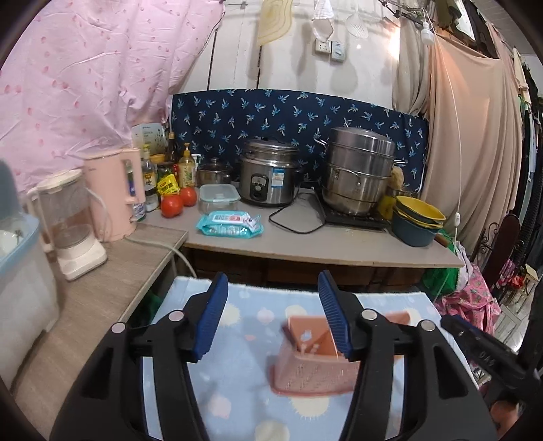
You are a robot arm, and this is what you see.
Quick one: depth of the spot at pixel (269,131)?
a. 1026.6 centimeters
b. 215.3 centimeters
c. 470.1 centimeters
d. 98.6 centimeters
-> d
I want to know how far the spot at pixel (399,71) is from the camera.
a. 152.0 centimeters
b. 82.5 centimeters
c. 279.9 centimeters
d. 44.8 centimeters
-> b
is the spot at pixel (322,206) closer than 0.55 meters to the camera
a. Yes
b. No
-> b
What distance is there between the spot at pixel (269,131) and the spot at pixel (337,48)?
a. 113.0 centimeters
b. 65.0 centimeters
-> b
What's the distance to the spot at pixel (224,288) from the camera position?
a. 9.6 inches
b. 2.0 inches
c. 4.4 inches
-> c
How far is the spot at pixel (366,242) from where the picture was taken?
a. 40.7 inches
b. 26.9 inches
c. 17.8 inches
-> b
